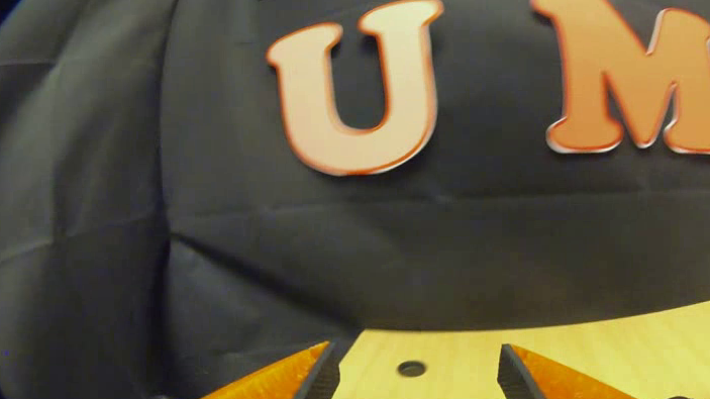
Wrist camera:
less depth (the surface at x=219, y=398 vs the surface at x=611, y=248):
surface at x=219, y=398
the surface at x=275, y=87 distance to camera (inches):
21.7
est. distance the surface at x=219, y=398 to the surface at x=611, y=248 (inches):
24.6
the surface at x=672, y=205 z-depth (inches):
14.5
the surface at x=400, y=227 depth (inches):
22.0
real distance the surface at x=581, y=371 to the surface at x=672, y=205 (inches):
15.2
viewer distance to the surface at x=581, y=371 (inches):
15.1
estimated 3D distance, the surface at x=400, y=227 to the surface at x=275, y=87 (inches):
14.6
